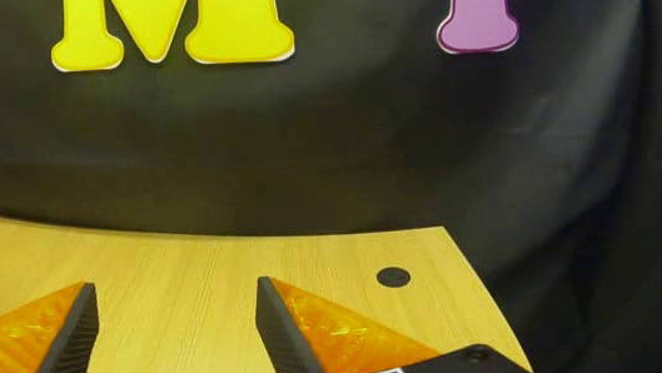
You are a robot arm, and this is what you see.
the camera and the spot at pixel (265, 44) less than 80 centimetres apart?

Yep

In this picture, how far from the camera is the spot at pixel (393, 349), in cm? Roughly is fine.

11 centimetres

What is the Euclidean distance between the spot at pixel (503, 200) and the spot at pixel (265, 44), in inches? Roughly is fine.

22 inches

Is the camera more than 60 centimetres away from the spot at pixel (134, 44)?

Nope

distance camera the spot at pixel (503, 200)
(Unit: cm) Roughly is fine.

74 centimetres

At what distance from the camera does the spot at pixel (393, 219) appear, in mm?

743 millimetres

